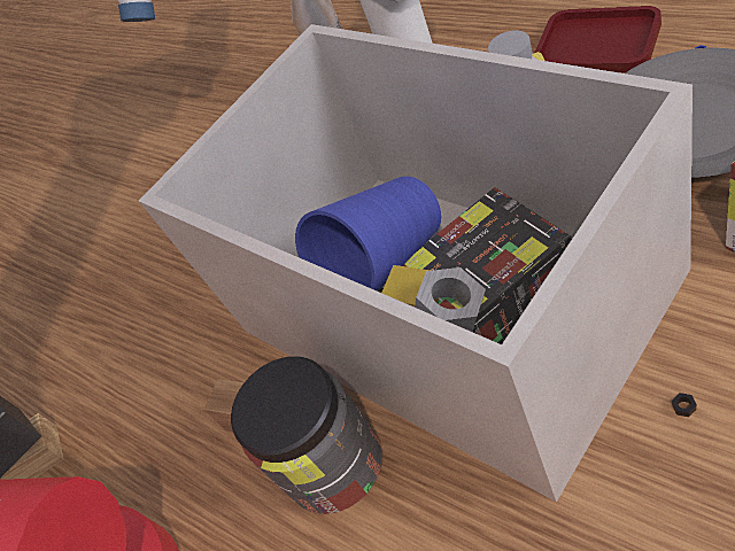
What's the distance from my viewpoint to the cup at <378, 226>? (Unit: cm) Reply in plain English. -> About 48.7 cm.
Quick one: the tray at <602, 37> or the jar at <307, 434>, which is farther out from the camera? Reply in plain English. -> It's the tray.
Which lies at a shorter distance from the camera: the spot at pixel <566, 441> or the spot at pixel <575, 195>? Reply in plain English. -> The nearer one is the spot at pixel <566, 441>.
